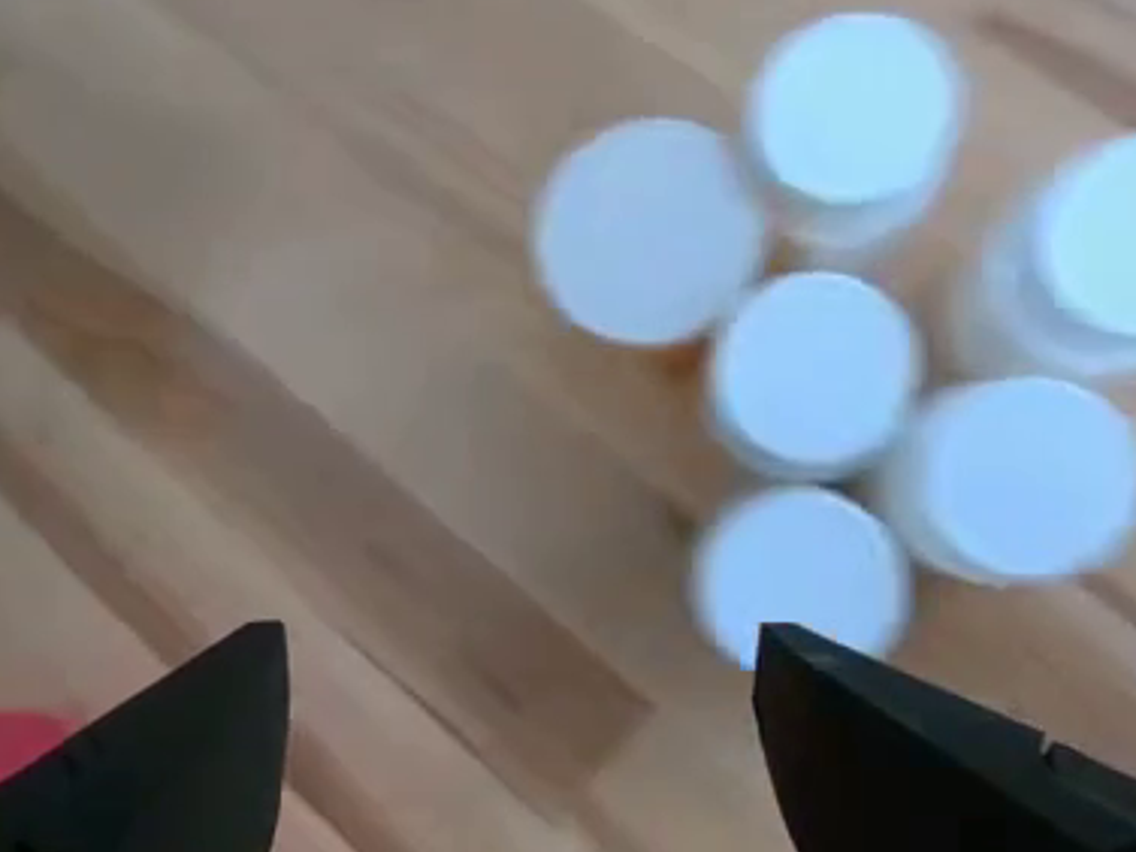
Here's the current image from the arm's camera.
In pixel coordinates with the origin at the top-left and y increasing downward, which has the larger y value: the white bottle at pixel (x=853, y=122) or the white-capped bottle at pixel (x=1013, y=478)?
The white-capped bottle
Viewed upside down, would the cap at pixel (x=651, y=231) look lower in the photo than the white-capped bottle at pixel (x=1013, y=478)?
Yes
If I nudge the cap at pixel (x=651, y=231) away from the white bottle at pixel (x=853, y=122), which way does it travel in the photo, right or left?
Left
If a box is put right beside the cap at pixel (x=651, y=231) on its left-hand side in the picture, is it horizontally closer to the white bottle at pixel (x=853, y=122) than the cap at pixel (x=651, y=231) is?
No
